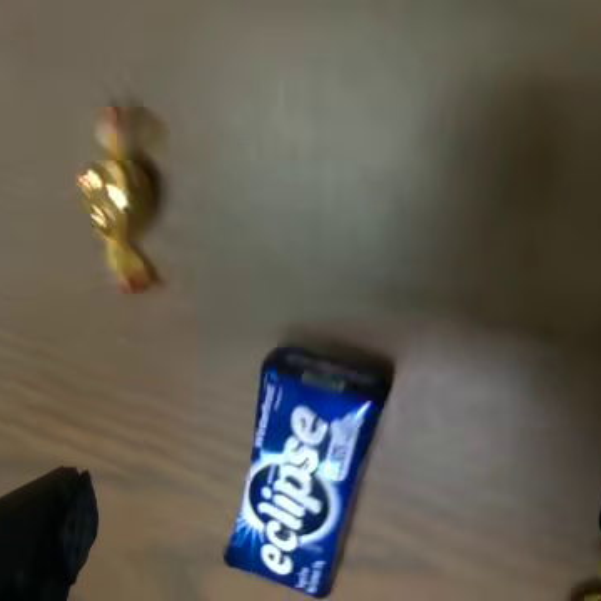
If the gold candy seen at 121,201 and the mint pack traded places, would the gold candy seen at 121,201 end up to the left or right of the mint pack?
right
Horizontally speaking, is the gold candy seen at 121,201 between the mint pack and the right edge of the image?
no
